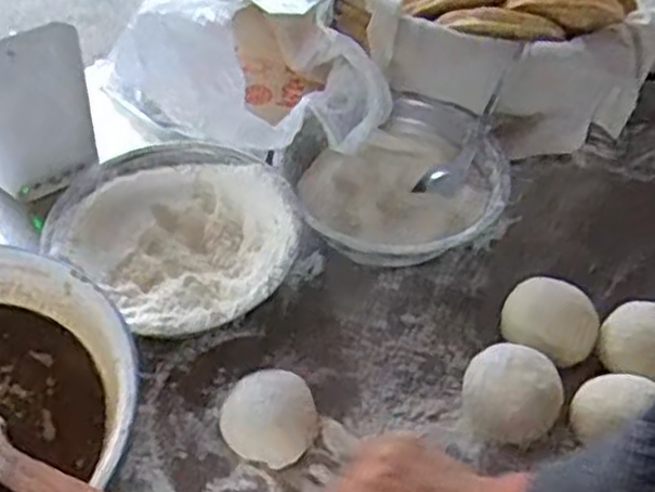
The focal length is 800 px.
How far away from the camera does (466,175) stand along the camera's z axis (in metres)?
0.667

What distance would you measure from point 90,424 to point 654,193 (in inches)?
20.68

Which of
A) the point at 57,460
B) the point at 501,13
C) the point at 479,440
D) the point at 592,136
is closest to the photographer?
the point at 57,460

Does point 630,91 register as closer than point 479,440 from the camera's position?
No

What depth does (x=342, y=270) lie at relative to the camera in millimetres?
652

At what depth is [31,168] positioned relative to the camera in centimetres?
66.5

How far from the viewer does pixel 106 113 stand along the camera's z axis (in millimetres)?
787

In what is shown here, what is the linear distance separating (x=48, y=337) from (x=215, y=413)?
0.422ft

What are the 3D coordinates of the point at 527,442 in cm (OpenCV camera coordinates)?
(13.5, 13.3, 53.9)

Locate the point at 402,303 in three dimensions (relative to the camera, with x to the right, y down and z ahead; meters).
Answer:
(0.059, 0.046, 0.634)

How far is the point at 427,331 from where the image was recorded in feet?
2.035

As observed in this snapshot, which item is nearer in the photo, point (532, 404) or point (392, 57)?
point (532, 404)

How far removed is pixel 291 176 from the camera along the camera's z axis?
0.654 m

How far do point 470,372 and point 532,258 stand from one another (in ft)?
0.493

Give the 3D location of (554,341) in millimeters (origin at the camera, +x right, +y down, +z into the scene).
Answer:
(166, 70, 583)

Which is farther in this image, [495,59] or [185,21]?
[495,59]

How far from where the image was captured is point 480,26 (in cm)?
65.9

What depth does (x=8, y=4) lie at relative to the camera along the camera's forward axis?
2.143 meters

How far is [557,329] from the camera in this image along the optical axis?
585 mm

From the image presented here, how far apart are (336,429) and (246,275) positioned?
0.134 m

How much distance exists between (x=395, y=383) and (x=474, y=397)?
0.061 metres

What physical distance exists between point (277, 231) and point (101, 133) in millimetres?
280

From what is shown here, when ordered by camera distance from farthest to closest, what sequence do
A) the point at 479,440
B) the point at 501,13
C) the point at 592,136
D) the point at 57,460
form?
the point at 592,136 > the point at 501,13 > the point at 479,440 > the point at 57,460
